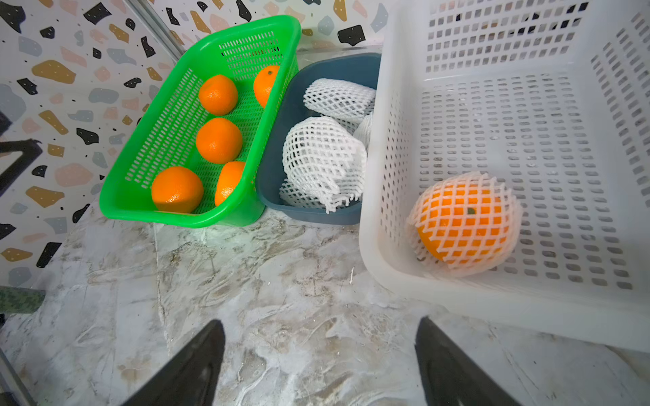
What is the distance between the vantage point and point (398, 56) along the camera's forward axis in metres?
0.28

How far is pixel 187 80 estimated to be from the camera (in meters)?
0.45

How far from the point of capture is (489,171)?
0.881 ft

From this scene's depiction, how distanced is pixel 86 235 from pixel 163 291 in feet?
0.91

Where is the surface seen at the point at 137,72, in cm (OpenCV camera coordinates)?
(-48.8, -32.1, 60.8)

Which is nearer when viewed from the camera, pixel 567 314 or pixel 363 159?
pixel 567 314

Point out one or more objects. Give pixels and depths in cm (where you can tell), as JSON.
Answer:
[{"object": "blue bin", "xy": [309, 215]}, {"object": "bare counter", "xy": [282, 273], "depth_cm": 30.1}]

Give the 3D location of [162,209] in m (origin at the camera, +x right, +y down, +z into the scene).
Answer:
(-0.246, 0.012, 0.356)

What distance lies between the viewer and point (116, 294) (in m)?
0.38

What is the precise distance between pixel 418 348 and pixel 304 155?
0.664 ft

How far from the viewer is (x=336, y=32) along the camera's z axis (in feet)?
1.58

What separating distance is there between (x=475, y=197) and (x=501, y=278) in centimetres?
8.8

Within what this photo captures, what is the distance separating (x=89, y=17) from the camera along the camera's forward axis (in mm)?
514

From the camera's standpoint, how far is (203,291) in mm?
327

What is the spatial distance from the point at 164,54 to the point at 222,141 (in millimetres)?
500

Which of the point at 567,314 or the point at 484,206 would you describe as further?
the point at 484,206

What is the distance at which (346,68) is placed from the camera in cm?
35.4

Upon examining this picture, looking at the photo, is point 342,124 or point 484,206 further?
point 342,124
